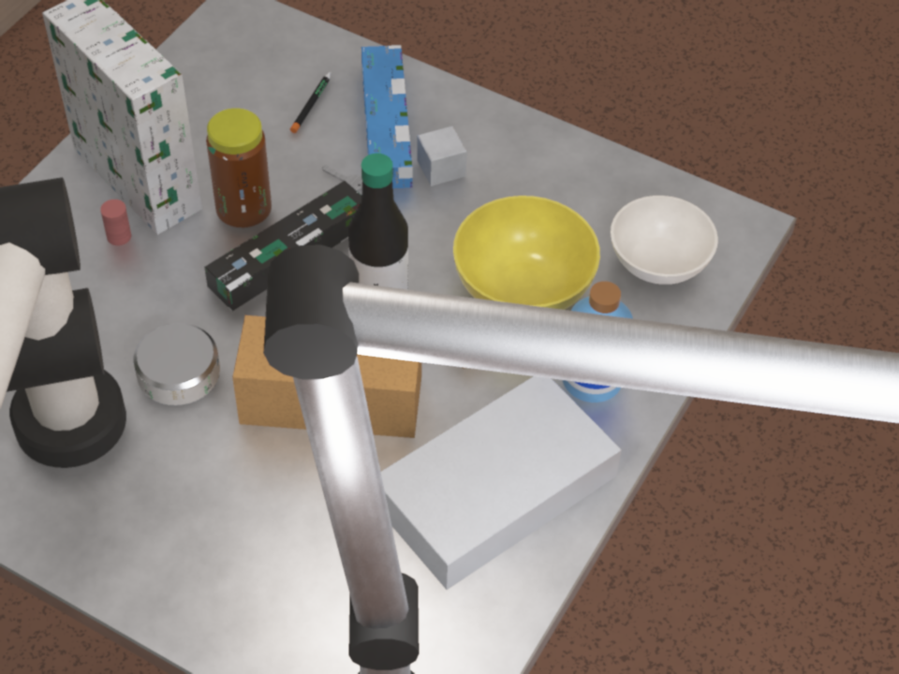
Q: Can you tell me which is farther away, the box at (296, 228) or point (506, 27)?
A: Point (506, 27)
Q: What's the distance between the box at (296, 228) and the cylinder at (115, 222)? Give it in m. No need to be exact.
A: 0.2 m
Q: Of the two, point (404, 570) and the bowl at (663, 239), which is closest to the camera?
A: Point (404, 570)
